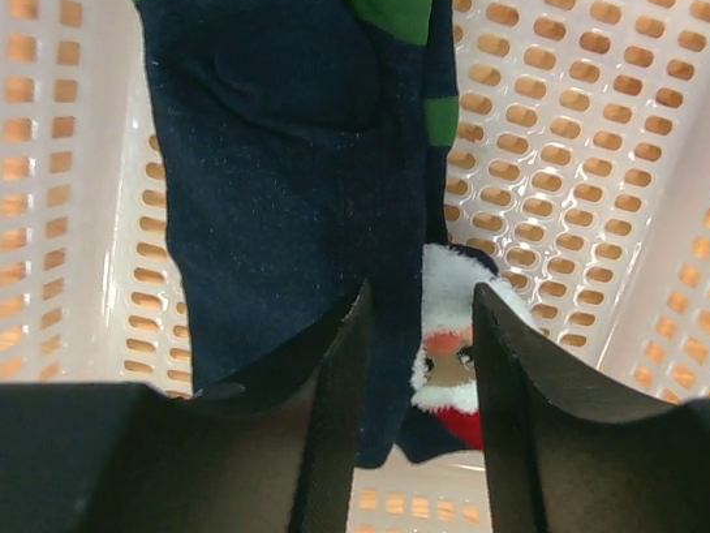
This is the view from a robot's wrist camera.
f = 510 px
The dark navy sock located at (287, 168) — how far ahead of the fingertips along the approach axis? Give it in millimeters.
15

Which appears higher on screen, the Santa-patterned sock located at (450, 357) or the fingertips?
the fingertips

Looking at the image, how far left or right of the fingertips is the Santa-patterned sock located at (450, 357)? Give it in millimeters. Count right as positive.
+9

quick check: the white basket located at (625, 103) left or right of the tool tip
right

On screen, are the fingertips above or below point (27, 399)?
above

